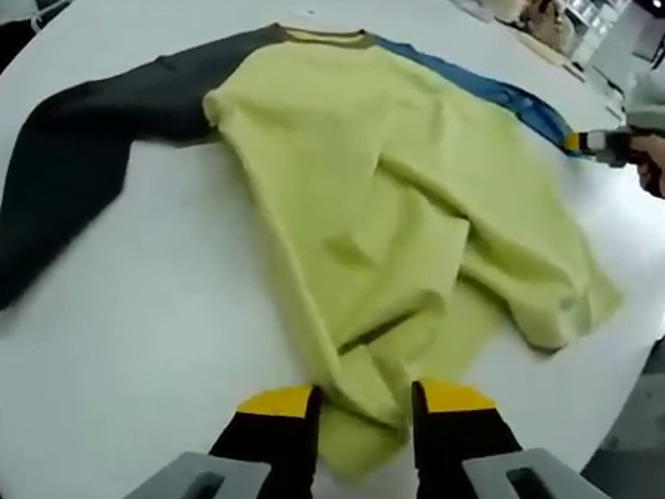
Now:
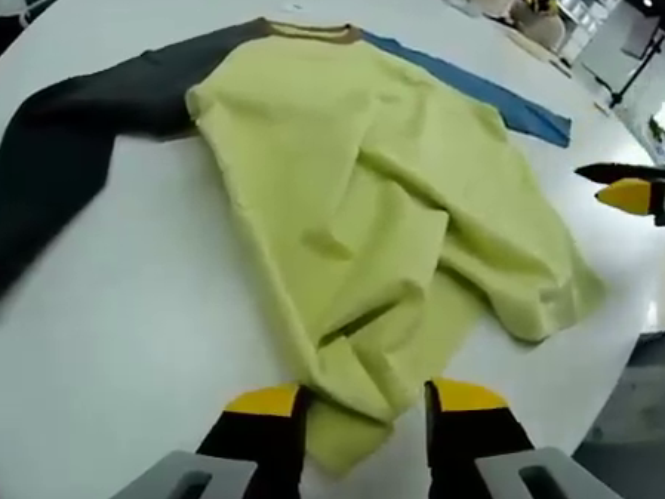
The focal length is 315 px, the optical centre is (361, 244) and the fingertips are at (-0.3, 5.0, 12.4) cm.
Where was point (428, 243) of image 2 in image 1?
[449, 251]
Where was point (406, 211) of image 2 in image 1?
[427, 218]
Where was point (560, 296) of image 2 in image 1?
[578, 304]
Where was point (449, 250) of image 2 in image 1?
[470, 259]
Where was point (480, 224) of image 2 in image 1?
[500, 232]
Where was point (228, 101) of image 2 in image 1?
[247, 107]
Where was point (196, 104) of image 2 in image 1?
[214, 110]
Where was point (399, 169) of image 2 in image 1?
[419, 176]
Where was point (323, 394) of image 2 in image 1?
[342, 401]
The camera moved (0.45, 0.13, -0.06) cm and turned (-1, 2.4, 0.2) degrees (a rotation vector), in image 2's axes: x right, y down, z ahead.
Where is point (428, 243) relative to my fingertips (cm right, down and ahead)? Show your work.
Match in image 1: (449, 251)
Lens distortion: small
Corrected for the turn = (449, 251) rotated by (1, -2.4, -0.2) degrees = (435, 245)
Shift in x = 435 - 428 = 7 px, too small to triangulate
Depth ≈ 16.8 cm
Right of the camera = (x - centre x) × depth / focal length = (428 - 361) × 16.8 / 315 = 3.6 cm
Down from the camera = (y - centre y) × depth / focal length = (243 - 244) × 16.8 / 315 = -0.1 cm
Offset = (right, down, depth) - fingertips = (3.6, -0.1, 16.8) - (-0.3, 5.0, 12.4) = (3.9, -5.1, 4.4) cm
If I closed now, would that point be between the fingertips? no
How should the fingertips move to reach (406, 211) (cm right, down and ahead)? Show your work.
Match in image 1: (427, 218)
Lens distortion: small
Corrected for the turn = (427, 218) rotated by (1, -2.4, -0.2) degrees = (413, 212)
Shift in x = 413 - 406 = 7 px, too small to triangulate
Depth ≈ 18.5 cm
Right of the camera = (x - centre x) × depth / focal length = (406 - 361) × 18.5 / 315 = 2.6 cm
Down from the camera = (y - centre y) × depth / focal length = (211 - 244) × 18.5 / 315 = -1.9 cm
Offset = (right, down, depth) - fingertips = (2.6, -1.9, 18.5) - (-0.3, 5.0, 12.4) = (2.9, -6.9, 6.1) cm
If I closed now, would that point be between the fingertips? no
